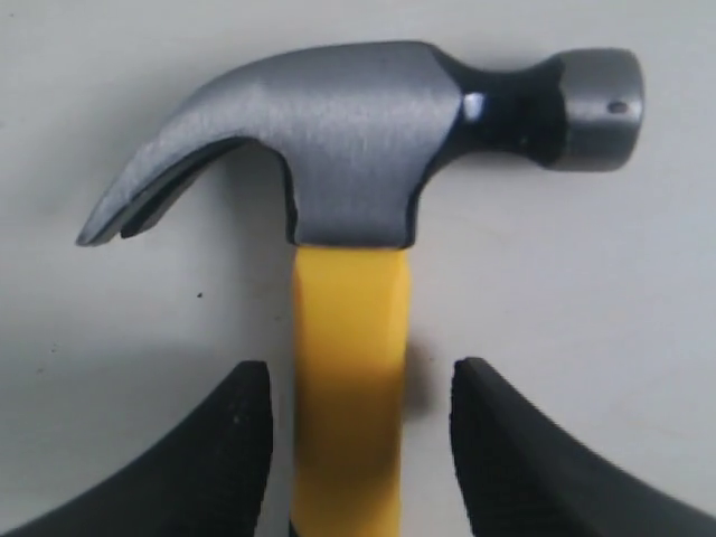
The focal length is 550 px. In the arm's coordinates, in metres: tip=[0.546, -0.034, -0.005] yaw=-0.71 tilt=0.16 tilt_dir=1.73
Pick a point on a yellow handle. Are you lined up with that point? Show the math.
Yellow handle: at (351, 291)
Spot straight below the gripper: (363, 402)
Offset right in the picture: about -0.002 m
Offset up in the picture: about 0.027 m
Picture right, in the arm's axes = (cos(yaw), sin(yaw)) = (cos(-0.71), sin(-0.71)) = (0.758, -0.652)
Picture up, in the arm's axes = (-sin(yaw), cos(yaw)) = (0.652, 0.758)
Move = offset right * picture right + offset up * picture up = -0.002 * (0.758, -0.652) + 0.027 * (0.652, 0.758) = (0.016, 0.022) m
Target = tip + move = (0.546, -0.034) + (0.016, 0.022) = (0.562, -0.012) m
Distance to move = sqrt(0.016^2 + 0.022^2) = 0.027 m
Lined up (within 0.02 m)? 0.027 >= 0.02, so no
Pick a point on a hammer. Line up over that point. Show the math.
Hammer: at (361, 120)
Spot straight below the gripper: (363, 402)
Offset right in the picture: about -0.001 m
Offset up in the picture: about 0.060 m
Picture right, in the arm's axes = (cos(yaw), sin(yaw)) = (cos(-0.71), sin(-0.71)) = (0.758, -0.652)
Picture up, in the arm's axes = (-sin(yaw), cos(yaw)) = (0.652, 0.758)
Move = offset right * picture right + offset up * picture up = -0.001 * (0.758, -0.652) + 0.060 * (0.652, 0.758) = (0.038, 0.046) m
Target = tip + move = (0.546, -0.034) + (0.038, 0.046) = (0.584, 0.012) m
Distance to move = sqrt(0.038^2 + 0.046^2) = 0.060 m
Lined up to begin with (within 0.02 m)? 0.060 >= 0.02, so no
